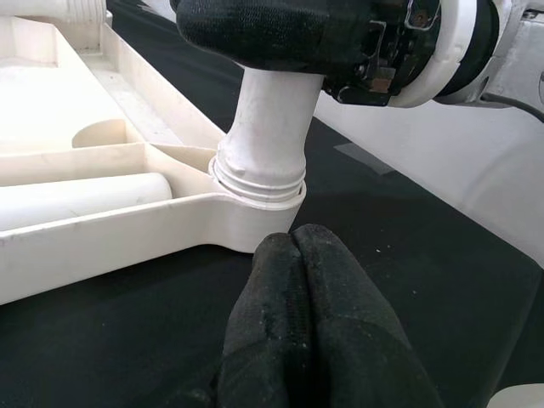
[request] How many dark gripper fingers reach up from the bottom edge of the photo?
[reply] There are two dark gripper fingers.
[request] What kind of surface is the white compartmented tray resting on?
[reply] A flat black surface
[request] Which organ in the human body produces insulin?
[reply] The pancreas
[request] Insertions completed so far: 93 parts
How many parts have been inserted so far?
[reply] So far, 93 parts have been inserted.
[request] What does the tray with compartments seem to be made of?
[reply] Off-white plastic
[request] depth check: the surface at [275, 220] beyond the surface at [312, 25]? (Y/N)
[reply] Y
